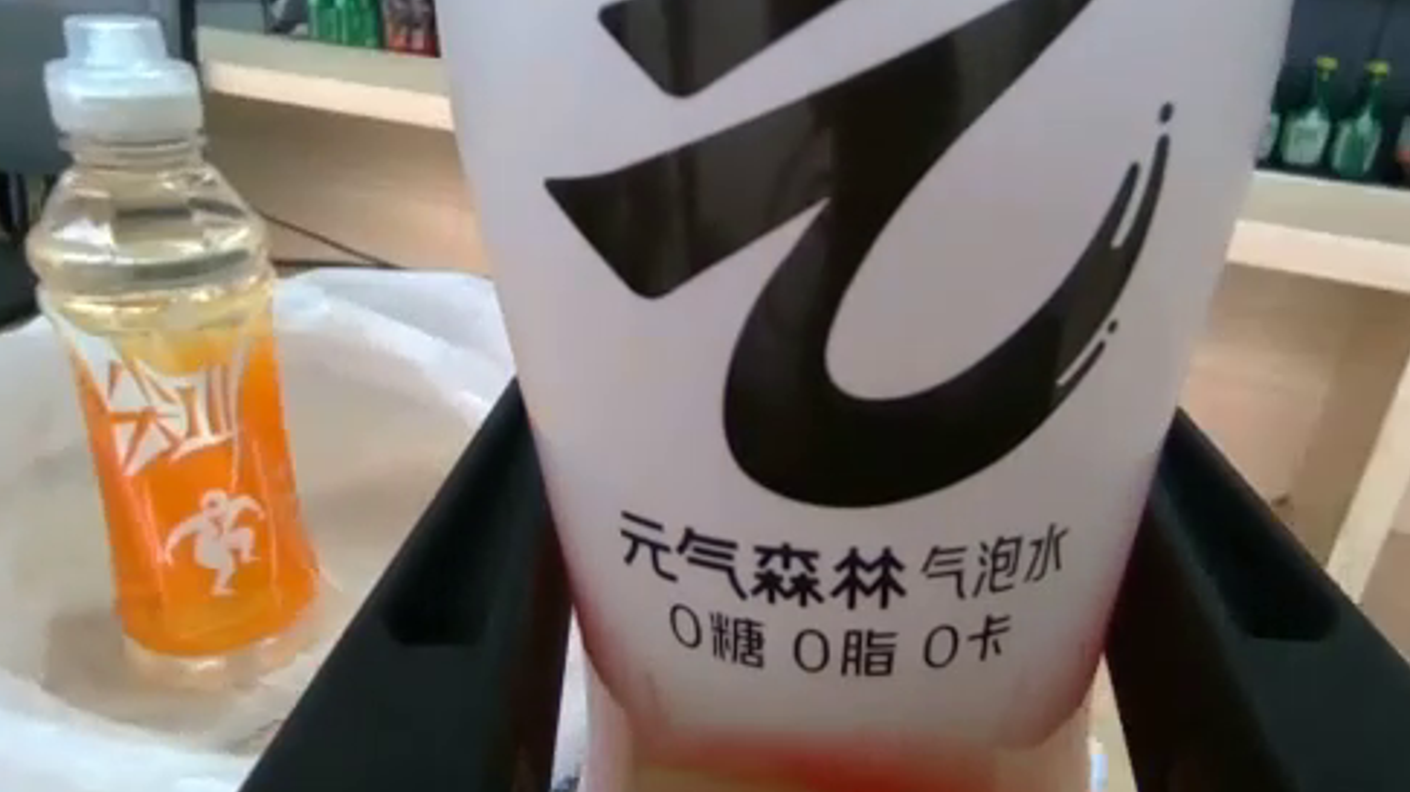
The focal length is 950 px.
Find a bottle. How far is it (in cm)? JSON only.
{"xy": [143, 245], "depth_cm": 29.4}
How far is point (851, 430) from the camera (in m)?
0.071
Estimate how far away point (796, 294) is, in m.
0.066
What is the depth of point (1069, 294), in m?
0.067
